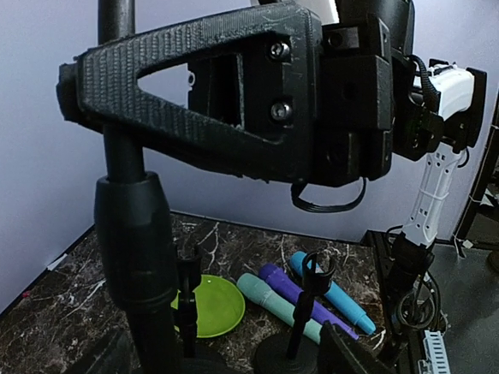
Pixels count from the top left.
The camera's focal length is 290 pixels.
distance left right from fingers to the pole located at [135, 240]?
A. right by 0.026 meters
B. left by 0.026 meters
B
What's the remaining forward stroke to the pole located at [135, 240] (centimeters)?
0.7 centimeters.
